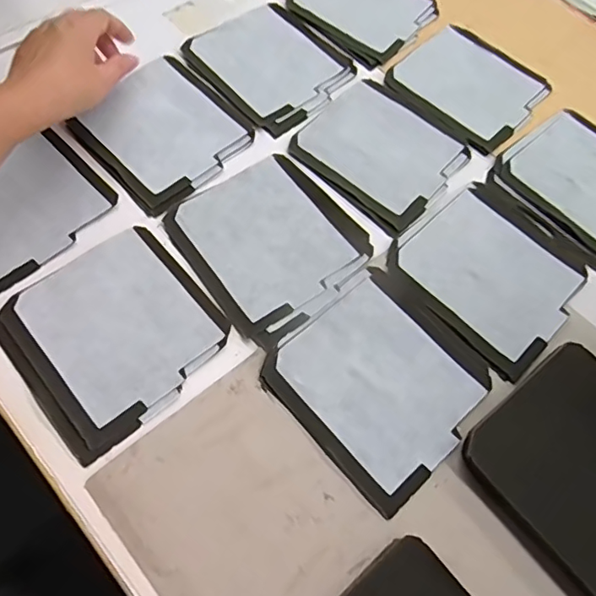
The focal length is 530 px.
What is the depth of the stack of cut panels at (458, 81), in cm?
53.7
